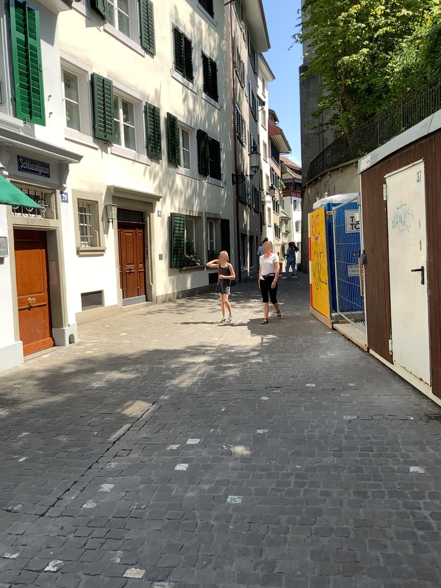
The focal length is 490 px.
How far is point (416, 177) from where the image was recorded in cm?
435

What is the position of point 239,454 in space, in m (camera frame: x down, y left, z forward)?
(1.20, -0.13, 3.61)

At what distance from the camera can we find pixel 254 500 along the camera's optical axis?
295 centimetres

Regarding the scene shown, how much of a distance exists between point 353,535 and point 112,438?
2200mm

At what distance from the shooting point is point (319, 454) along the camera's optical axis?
11.5ft

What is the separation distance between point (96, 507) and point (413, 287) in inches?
131

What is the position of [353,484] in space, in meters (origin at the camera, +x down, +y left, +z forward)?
(1.20, -0.82, 3.05)

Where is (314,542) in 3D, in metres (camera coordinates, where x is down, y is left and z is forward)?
(1.28, -0.48, 2.50)

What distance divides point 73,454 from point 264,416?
1653 mm

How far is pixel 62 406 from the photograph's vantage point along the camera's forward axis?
4867mm

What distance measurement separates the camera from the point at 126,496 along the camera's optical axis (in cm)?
311

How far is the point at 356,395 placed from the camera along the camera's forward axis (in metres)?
4.74

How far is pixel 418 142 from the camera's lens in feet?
14.2

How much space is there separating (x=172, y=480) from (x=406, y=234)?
311 cm

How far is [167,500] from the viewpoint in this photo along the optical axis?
3020 millimetres

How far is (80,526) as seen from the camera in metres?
2.81
